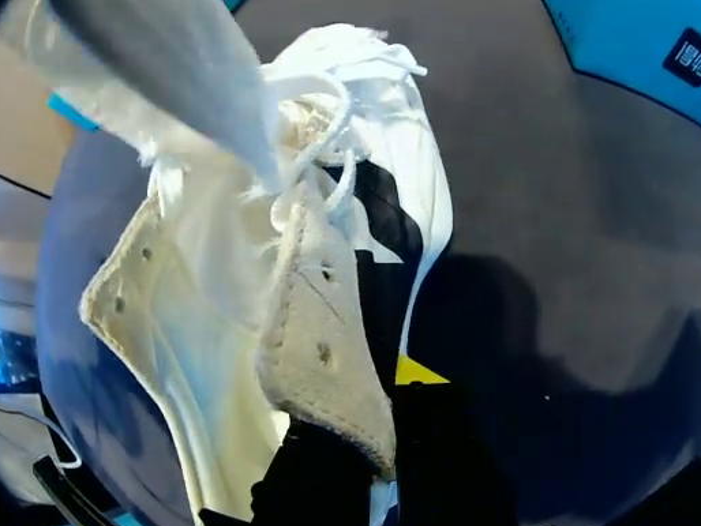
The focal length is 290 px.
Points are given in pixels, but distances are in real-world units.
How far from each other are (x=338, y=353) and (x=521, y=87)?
21.0 cm

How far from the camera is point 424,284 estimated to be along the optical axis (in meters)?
0.15

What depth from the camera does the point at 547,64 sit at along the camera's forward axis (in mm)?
147

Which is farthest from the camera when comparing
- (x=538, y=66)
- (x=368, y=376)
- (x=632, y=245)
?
(x=538, y=66)

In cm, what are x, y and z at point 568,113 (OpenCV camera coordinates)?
(15.1, -10.6, 13.9)

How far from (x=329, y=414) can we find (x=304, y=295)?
0.094 feet

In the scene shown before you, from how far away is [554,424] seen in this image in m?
0.12

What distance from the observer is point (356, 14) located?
0.666 ft

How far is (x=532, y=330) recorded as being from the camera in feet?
0.43

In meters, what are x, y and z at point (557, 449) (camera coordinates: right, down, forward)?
(0.120, 0.118, 0.114)

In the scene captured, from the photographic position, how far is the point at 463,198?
153 mm

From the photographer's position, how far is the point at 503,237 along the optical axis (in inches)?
5.64

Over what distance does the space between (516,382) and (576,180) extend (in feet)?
0.42

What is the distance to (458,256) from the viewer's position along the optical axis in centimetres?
14.9

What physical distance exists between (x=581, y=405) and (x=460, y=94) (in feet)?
0.72

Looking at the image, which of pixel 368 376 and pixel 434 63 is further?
pixel 434 63

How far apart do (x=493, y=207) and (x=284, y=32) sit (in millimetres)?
273

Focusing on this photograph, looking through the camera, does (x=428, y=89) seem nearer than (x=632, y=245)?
No

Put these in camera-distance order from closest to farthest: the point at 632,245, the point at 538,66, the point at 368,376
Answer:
1. the point at 368,376
2. the point at 632,245
3. the point at 538,66

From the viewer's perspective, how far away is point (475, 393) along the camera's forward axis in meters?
0.14

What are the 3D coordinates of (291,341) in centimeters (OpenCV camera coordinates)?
(-1.3, 1.7, 6.2)

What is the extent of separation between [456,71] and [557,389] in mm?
225

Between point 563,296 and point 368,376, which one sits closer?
point 368,376
